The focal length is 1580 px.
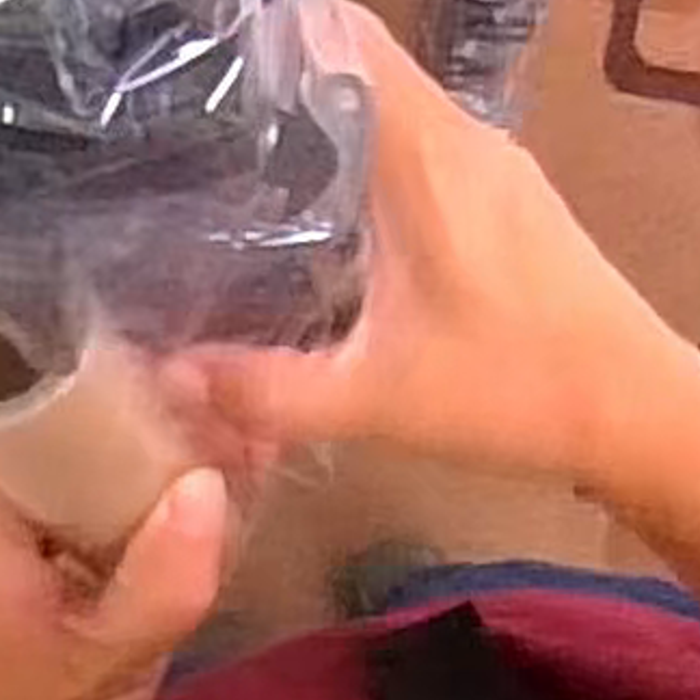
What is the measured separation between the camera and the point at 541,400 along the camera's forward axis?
1.067 feet

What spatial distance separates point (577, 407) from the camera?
32.6 cm

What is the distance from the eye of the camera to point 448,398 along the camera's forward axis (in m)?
0.323

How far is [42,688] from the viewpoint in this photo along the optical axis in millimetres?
325

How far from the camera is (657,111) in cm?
130.5

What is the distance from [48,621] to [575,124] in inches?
41.02

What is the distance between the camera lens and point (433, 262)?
0.319m

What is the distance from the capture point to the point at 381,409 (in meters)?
0.324

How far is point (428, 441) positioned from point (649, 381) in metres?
0.048

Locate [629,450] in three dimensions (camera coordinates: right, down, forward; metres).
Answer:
(0.058, 0.021, 0.327)

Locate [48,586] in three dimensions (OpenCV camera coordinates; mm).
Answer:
(-59, 47, 324)

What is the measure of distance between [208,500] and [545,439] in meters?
0.070

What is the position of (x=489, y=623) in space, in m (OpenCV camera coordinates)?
(0.036, 0.071, 0.411)

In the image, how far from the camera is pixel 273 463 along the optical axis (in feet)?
1.178

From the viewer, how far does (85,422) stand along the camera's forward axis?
292 mm
